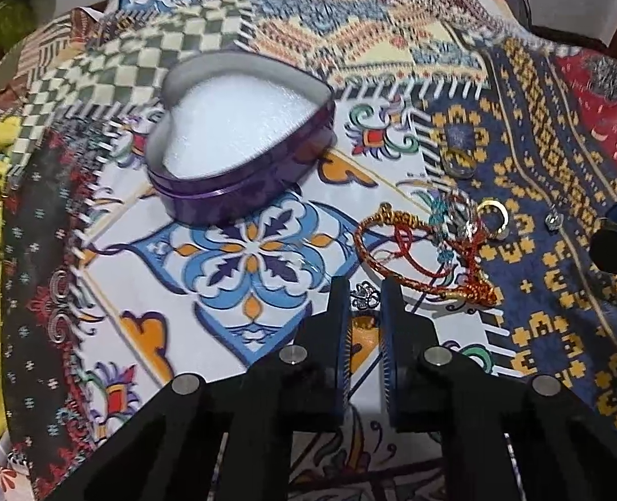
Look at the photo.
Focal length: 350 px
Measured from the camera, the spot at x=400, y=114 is 7.9 in away.
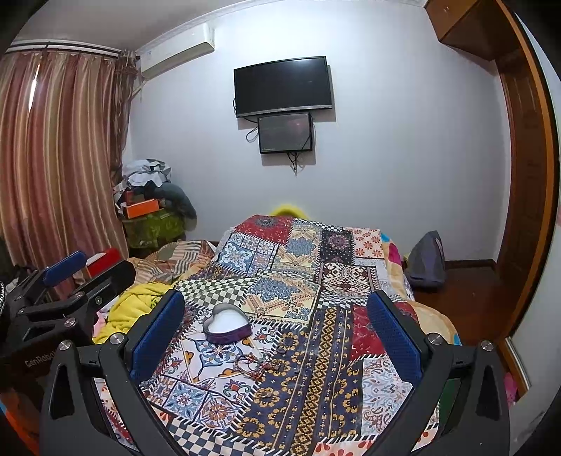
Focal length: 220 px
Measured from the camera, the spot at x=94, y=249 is 57.2 in away.
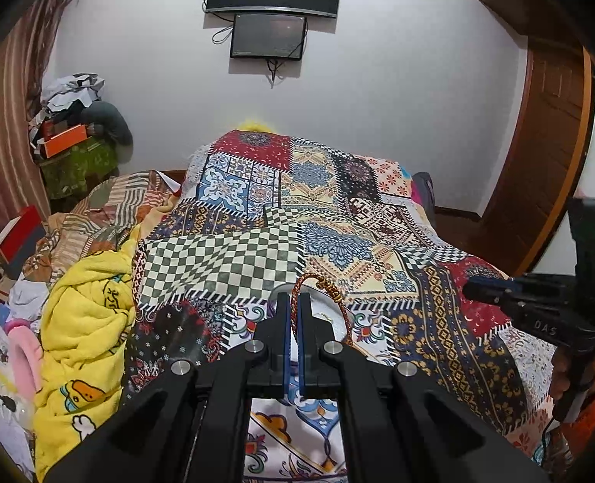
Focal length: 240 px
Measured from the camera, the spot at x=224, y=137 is 26.7 in away.
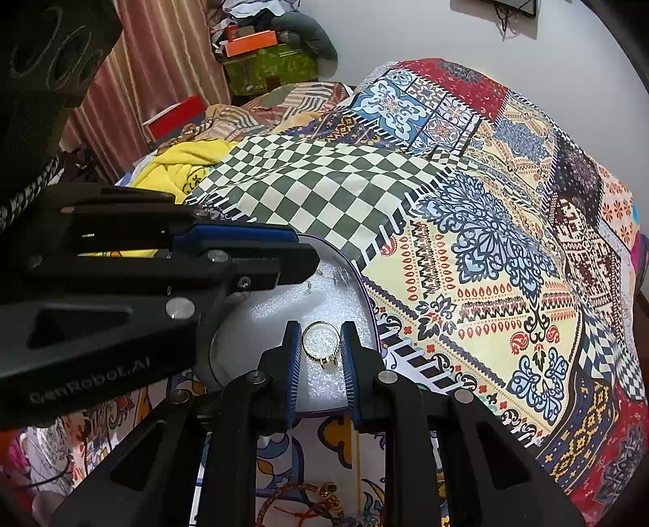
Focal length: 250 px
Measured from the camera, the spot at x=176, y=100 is 46.8 in away.
